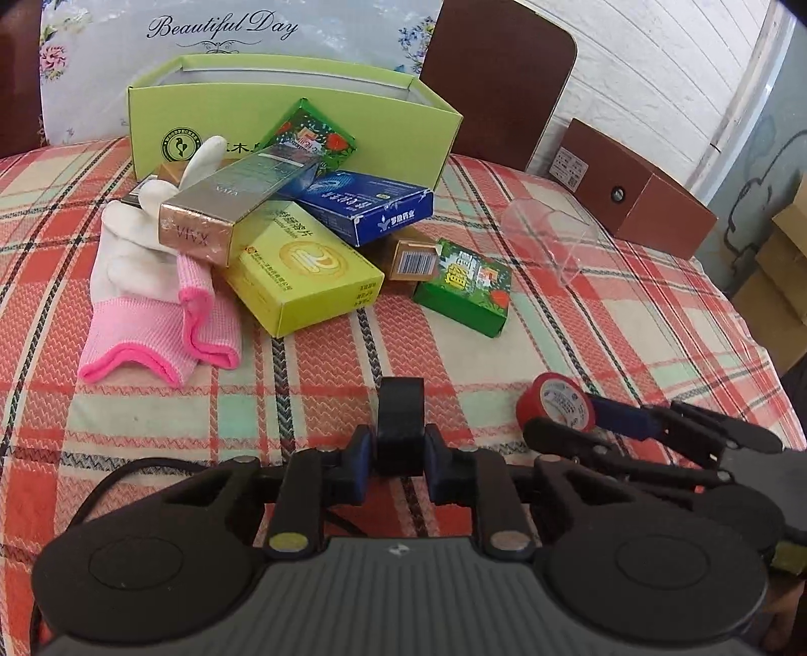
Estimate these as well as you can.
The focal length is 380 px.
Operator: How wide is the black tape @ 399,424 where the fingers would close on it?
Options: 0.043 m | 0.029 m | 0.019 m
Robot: 0.019 m
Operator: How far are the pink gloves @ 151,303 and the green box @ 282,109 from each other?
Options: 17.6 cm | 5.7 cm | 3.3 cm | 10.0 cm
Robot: 17.6 cm
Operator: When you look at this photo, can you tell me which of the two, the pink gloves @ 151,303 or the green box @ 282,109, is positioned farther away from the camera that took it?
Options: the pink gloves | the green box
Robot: the green box
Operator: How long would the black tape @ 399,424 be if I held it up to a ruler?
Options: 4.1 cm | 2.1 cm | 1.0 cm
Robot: 4.1 cm
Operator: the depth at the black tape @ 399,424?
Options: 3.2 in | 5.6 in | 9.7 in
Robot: 5.6 in
